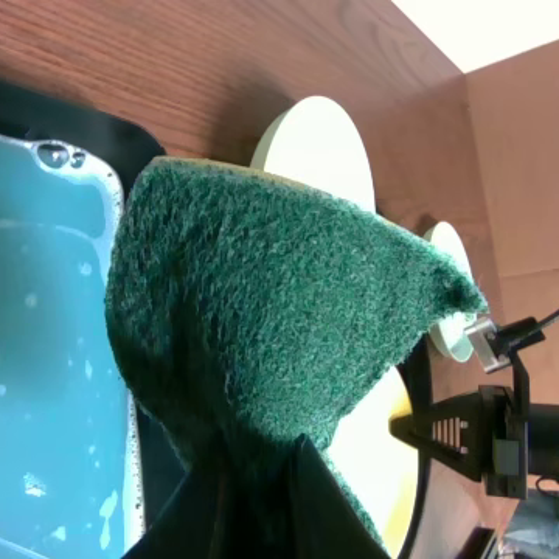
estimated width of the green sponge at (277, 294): 0.053 m
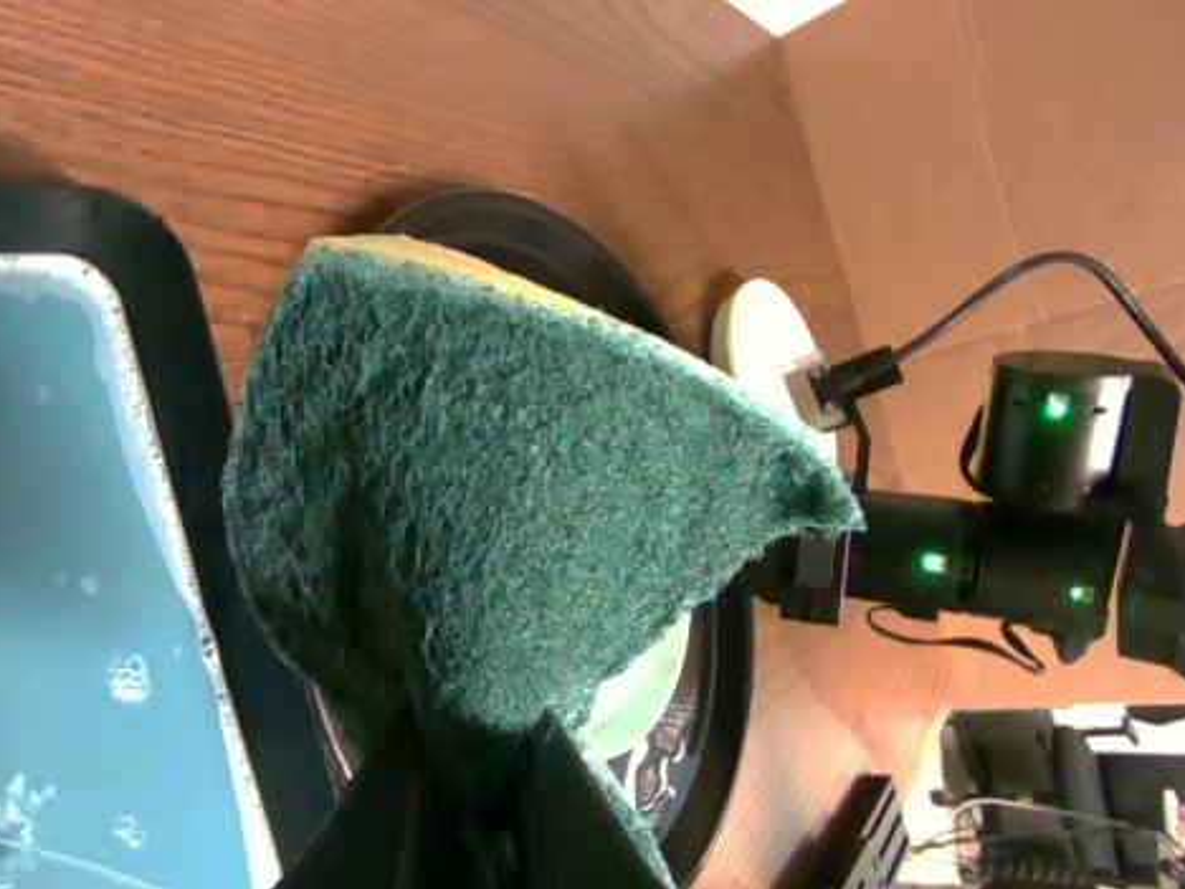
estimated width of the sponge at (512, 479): 0.056 m
